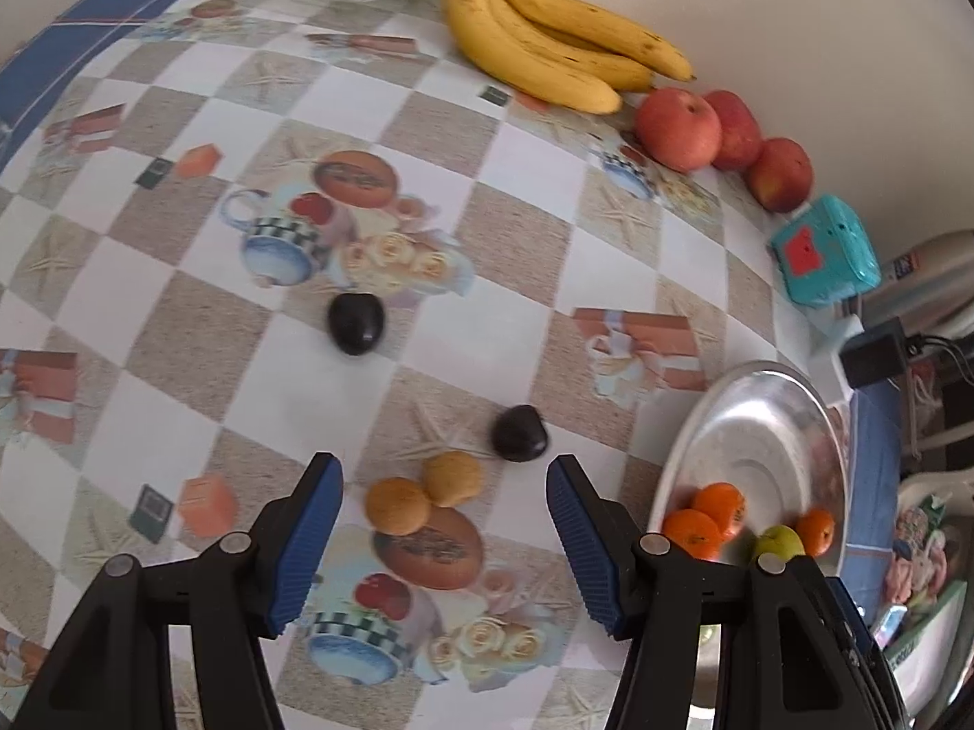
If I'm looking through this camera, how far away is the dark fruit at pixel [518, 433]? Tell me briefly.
The dark fruit at pixel [518, 433] lies at roughly 18.4 cm from the camera.

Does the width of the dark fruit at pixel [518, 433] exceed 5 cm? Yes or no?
No.

